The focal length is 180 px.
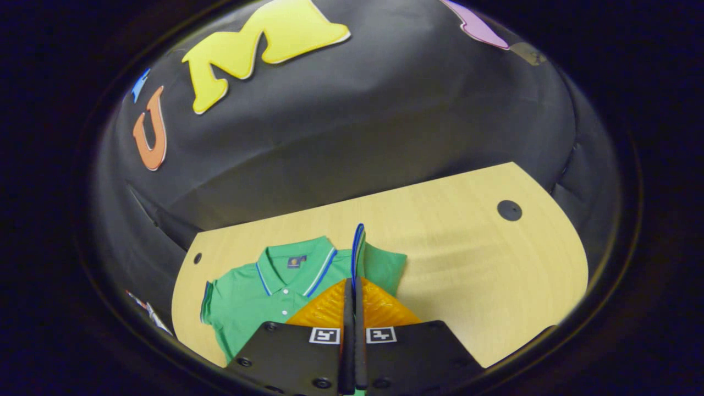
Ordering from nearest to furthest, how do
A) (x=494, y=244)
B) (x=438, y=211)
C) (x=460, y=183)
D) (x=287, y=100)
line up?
1. (x=494, y=244)
2. (x=287, y=100)
3. (x=438, y=211)
4. (x=460, y=183)

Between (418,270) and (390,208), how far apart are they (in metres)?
0.152

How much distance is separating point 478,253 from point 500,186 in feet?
0.632

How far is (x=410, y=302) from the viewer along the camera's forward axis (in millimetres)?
184

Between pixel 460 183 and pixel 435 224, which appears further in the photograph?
pixel 460 183

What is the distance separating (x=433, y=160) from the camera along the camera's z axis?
12.65 inches

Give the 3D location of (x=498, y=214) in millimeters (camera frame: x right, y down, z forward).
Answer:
(255, 23, 230)

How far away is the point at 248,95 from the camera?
0.701 ft

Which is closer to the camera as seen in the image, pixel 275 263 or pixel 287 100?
pixel 287 100

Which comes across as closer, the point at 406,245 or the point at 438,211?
the point at 406,245

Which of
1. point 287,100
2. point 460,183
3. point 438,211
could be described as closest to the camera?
point 287,100

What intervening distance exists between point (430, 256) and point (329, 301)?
7.20 inches

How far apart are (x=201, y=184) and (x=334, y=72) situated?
440 mm

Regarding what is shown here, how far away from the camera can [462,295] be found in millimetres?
162

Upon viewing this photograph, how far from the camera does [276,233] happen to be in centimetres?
38.0

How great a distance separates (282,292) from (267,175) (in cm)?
26.3

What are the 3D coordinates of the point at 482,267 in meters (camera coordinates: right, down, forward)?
(0.180, 0.101, 0.179)

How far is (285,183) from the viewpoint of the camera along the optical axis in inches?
13.99

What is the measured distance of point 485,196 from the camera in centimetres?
27.1

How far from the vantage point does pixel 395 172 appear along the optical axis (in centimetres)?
34.5

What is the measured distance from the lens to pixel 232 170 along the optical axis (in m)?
0.321

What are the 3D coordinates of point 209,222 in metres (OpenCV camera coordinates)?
(-0.490, 0.076, 0.460)

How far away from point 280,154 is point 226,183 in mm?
181
